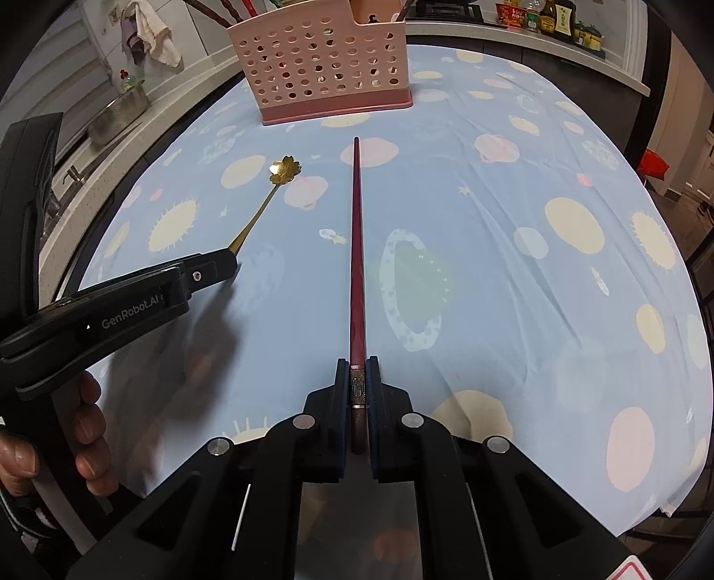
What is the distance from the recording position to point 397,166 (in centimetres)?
19.4

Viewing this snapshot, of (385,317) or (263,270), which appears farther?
(263,270)

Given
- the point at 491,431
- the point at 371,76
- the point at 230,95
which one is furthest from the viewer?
the point at 230,95

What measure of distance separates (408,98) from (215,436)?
350 mm

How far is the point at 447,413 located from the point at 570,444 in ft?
0.23

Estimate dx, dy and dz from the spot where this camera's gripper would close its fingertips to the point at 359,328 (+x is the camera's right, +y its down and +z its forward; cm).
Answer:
(-0.1, -2.3, 0.6)

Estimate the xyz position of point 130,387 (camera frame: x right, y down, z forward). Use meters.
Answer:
(-0.164, 0.063, 0.140)

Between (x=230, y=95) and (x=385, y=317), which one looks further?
(x=230, y=95)

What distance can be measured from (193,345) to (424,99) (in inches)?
13.20

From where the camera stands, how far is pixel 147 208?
0.799 ft

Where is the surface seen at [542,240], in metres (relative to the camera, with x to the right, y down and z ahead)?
(0.116, -0.038, 0.144)

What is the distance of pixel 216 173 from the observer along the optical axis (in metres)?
0.24

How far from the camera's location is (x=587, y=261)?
132mm

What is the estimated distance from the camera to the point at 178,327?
0.515 feet

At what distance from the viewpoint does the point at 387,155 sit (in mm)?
203

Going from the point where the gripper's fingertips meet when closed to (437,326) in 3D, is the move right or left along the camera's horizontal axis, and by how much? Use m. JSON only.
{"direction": "right", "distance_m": 0.037}

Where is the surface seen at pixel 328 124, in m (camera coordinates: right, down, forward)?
(-0.032, -0.186, 0.249)

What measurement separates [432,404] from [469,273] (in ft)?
0.24

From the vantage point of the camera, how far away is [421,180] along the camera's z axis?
0.18 meters

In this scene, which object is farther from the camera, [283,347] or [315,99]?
[315,99]

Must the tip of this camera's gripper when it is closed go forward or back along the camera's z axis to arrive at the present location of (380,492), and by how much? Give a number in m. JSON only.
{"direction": "back", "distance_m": 0.031}

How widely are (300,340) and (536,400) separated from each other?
122 millimetres

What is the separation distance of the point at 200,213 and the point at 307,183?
0.344 ft

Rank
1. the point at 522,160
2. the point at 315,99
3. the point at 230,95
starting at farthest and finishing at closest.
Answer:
the point at 230,95 → the point at 315,99 → the point at 522,160

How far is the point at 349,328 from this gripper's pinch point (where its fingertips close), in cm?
2.5

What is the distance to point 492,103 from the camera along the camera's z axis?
0.24 metres

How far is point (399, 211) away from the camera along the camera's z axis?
17.1 centimetres
